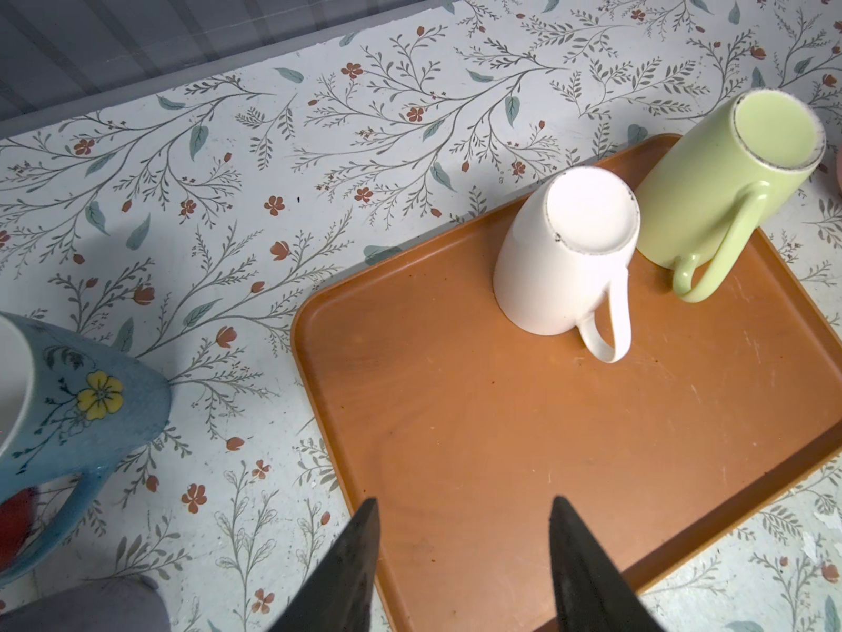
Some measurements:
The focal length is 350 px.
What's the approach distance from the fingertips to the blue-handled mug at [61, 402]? 7.2 centimetres
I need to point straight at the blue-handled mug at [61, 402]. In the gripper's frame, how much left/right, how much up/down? left: 19.4 centimetres; down: 2.4 centimetres
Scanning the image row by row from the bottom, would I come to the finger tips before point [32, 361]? yes
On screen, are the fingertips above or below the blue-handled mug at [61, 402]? below
